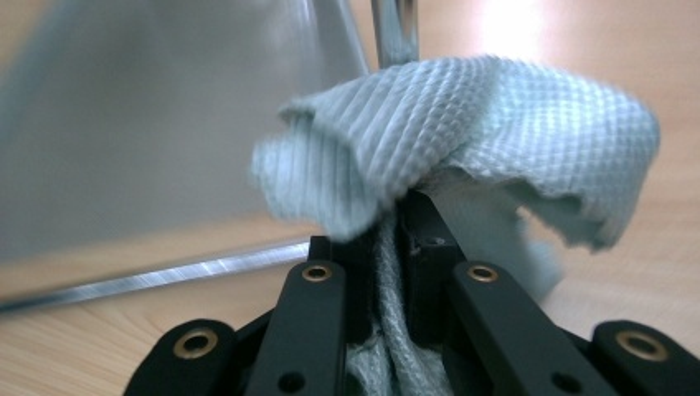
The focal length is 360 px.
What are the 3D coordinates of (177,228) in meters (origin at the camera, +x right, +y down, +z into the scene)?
(-0.080, 0.014, 0.167)

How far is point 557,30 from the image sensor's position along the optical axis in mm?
205

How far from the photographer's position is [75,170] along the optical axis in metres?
0.20

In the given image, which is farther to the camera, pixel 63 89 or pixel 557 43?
pixel 63 89

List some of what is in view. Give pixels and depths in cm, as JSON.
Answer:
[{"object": "chrome tube", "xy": [165, 279], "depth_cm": 15.2}, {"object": "pale green waffle-weave cloth", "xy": [487, 131], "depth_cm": 8.8}, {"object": "wooden counter", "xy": [628, 279], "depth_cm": 12.5}]

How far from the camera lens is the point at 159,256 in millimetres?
159

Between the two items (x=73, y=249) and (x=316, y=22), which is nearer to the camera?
(x=73, y=249)

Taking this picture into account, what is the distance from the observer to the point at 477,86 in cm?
8.6

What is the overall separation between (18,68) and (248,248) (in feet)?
0.89

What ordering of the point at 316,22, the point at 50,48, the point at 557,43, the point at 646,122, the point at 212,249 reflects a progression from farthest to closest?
the point at 50,48, the point at 316,22, the point at 557,43, the point at 212,249, the point at 646,122

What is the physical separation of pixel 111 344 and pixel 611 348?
16.2 cm

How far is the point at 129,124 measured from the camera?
0.22m

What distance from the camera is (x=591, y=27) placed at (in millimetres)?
203

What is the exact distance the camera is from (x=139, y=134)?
0.686 feet

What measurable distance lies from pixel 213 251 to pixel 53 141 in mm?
149

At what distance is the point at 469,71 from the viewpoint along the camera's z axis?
0.283 ft

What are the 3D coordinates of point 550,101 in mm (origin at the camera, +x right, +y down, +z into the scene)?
(50, -24, 88)

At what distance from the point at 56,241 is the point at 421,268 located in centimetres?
18.6
